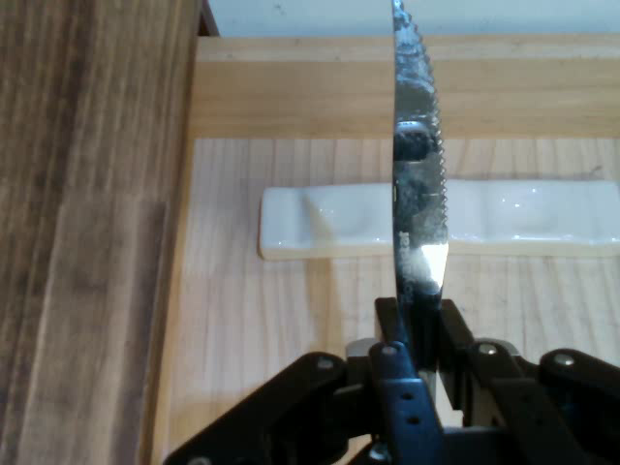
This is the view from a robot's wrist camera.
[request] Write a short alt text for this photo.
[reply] A black robotic gripper holds a shiny serrated knife upright over a white bar on a wooden surface.
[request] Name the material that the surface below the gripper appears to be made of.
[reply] Light-coloured wood
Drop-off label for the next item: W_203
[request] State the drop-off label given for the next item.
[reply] W_203
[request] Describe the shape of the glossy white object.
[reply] It is a long, narrow bar with slightly rounded corners.
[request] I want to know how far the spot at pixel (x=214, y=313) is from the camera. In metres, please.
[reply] around 0.361 meters
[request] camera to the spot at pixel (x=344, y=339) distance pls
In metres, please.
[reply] around 0.349 meters
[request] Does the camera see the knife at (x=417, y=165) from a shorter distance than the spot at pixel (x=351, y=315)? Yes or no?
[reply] yes
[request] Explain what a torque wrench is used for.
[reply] A torque wrench is used to tighten a nut or bolt to a specific torque.
